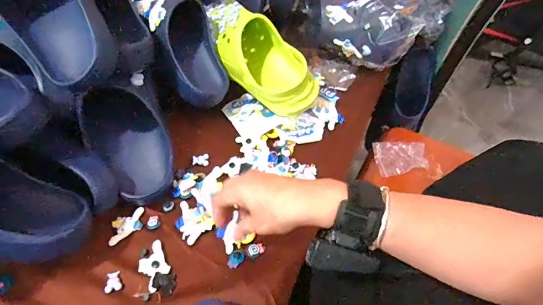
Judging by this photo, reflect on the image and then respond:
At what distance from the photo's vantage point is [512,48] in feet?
5.287

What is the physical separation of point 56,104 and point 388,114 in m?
0.694

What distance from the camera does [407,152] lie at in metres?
0.768

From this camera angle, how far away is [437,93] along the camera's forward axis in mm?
834

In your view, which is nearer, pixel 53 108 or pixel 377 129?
pixel 53 108

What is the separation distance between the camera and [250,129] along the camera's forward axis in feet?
1.916

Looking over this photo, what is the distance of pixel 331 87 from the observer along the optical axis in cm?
65.2

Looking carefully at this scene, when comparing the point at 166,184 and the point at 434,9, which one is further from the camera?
the point at 434,9

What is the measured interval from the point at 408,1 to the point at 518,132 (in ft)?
4.304

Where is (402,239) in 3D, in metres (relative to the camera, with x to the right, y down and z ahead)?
(0.123, 0.082, 0.321)

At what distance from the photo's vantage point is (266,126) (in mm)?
583

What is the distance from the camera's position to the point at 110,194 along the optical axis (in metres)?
0.477

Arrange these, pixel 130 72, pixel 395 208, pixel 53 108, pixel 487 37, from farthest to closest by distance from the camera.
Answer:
pixel 487 37 > pixel 130 72 > pixel 53 108 > pixel 395 208

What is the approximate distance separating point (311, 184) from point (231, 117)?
29.8cm

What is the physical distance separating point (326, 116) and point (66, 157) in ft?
1.330

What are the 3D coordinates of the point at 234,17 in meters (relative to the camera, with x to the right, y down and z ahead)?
(-0.064, -0.232, 0.590)

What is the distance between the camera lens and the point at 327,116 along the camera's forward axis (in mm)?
596

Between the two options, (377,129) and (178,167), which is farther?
(377,129)

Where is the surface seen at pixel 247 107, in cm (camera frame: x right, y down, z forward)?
(-4.4, -8.1, 61.6)

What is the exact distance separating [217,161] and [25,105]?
26.8 centimetres

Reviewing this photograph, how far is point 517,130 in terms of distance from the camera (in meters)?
1.581

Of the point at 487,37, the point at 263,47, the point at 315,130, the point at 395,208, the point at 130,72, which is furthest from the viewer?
the point at 487,37

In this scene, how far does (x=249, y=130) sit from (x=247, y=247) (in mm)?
213
